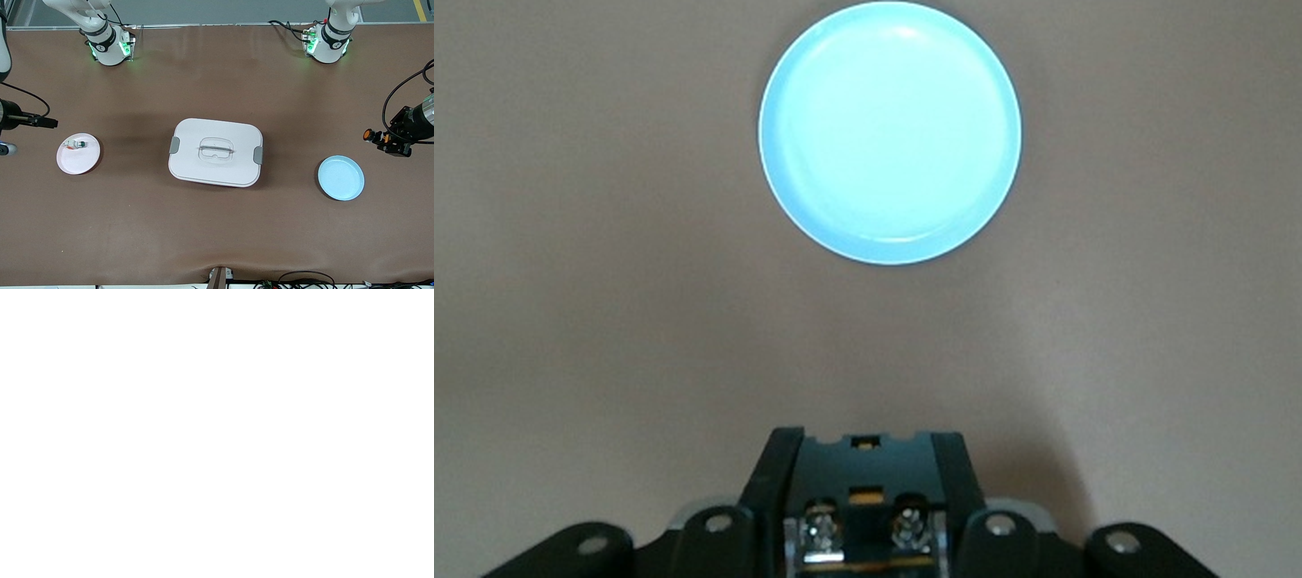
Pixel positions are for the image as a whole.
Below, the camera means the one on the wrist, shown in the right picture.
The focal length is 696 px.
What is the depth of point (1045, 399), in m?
0.559
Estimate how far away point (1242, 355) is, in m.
0.552
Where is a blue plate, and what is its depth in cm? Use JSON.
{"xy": [890, 131], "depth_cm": 50.4}
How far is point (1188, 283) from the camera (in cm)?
53.8
